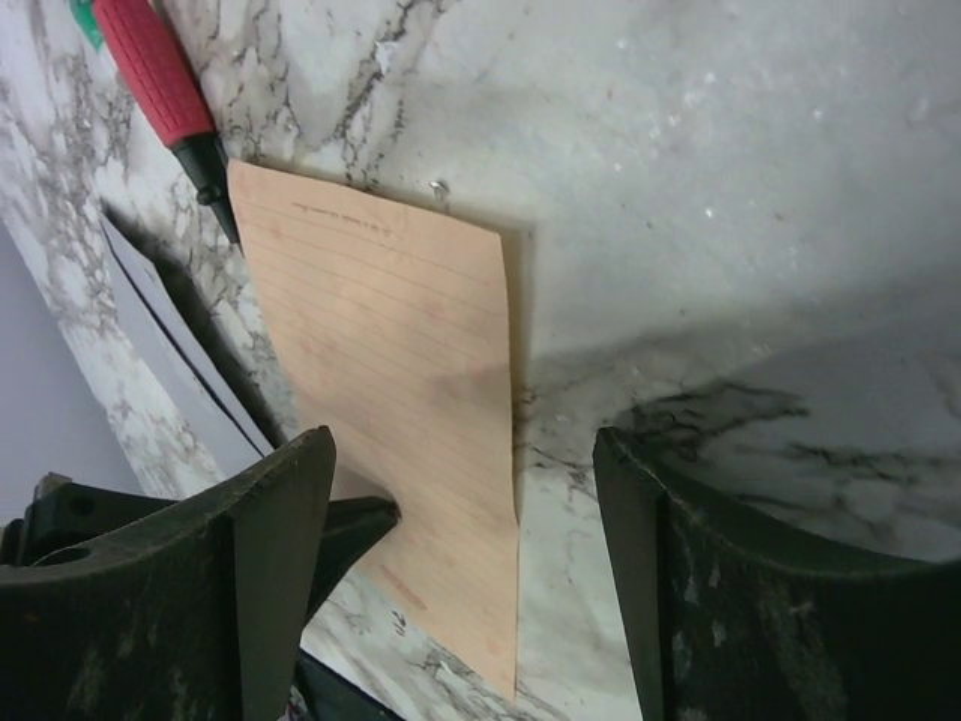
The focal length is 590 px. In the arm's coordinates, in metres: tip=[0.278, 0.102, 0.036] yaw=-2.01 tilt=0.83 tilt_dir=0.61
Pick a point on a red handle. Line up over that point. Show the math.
Red handle: pixel (147, 56)
Going straight down, the gripper lands at: (530, 400)
Gap right in the image: about -0.164 m
Gap up in the image: about 0.089 m
Image right, in the arm's axes = (cos(yaw), sin(yaw)) = (cos(-2.01), sin(-2.01)) = (-0.425, -0.905)
Image up, in the arm's axes = (-sin(yaw), cos(yaw)) = (0.905, -0.425)
Move = gap right * image right + gap up * image up = -0.164 * (-0.425, -0.905) + 0.089 * (0.905, -0.425) = (0.150, 0.111) m
Target = tip + move = (0.278, 0.102) + (0.150, 0.111) = (0.428, 0.213) m
Distance to move = sqrt(0.150^2 + 0.111^2) = 0.187 m
Lined up already (within 0.02 m)? 0.187 >= 0.02, so no
